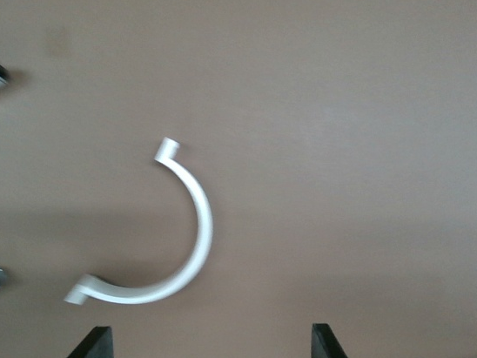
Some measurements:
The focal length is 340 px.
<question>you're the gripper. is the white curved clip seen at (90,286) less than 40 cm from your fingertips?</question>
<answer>yes</answer>
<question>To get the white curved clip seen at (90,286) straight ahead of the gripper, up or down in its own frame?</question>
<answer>down</answer>
